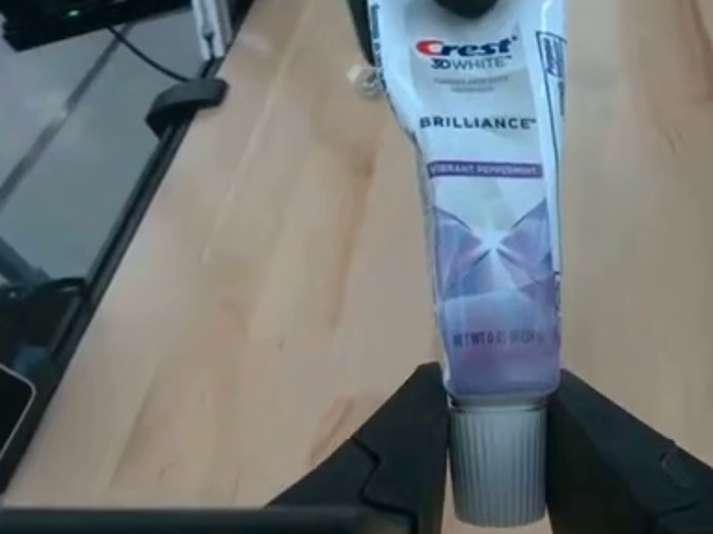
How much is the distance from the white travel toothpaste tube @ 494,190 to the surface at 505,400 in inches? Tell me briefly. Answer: About 1.2 inches, straight-line.
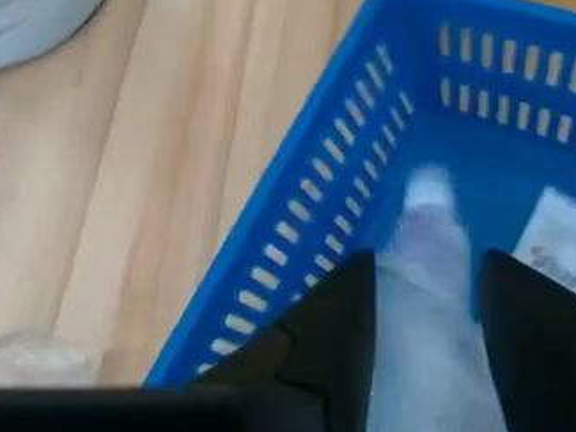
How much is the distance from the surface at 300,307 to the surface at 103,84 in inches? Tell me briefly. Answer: About 8.4 inches, straight-line.
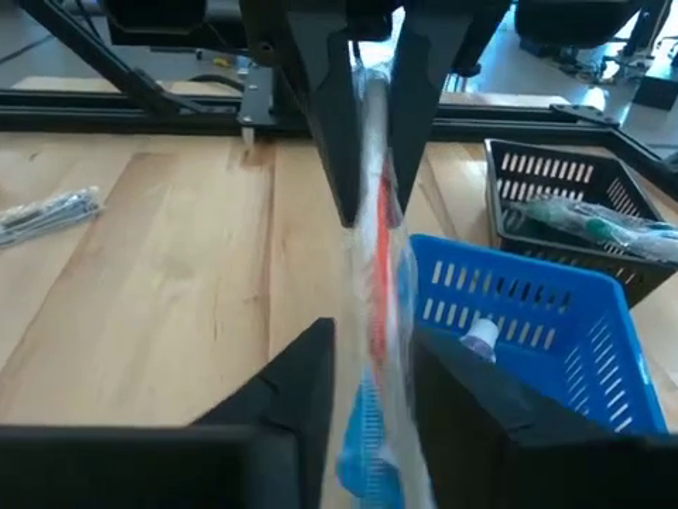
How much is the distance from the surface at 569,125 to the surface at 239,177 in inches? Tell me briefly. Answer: About 15.7 inches, straight-line.
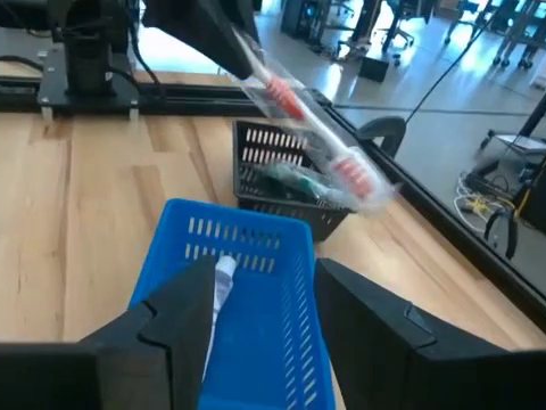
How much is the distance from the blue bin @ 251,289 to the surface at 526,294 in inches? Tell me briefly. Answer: About 10.1 inches, straight-line.
